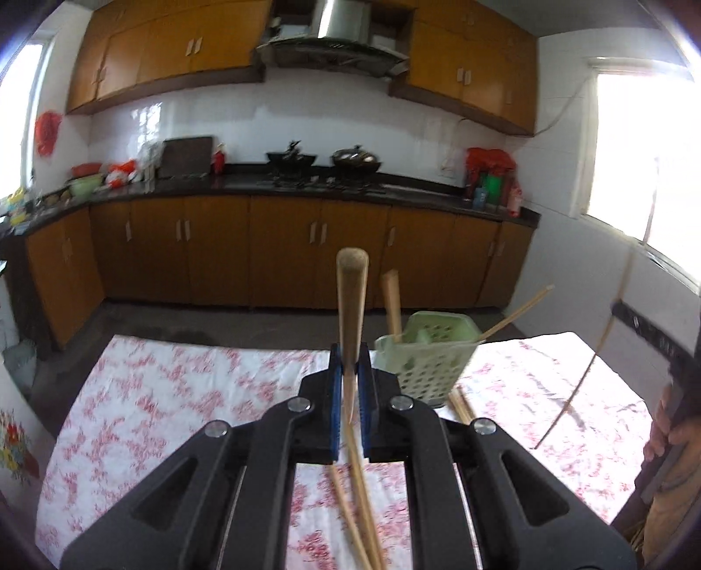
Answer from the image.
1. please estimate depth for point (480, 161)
Seen from the camera, point (480, 161) lies at a depth of 174.0 centimetres.
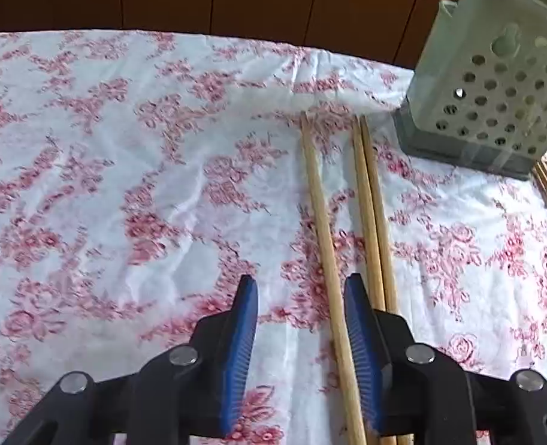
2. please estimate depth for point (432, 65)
Seen from the camera, point (432, 65) lies at a depth of 21.9 centimetres.
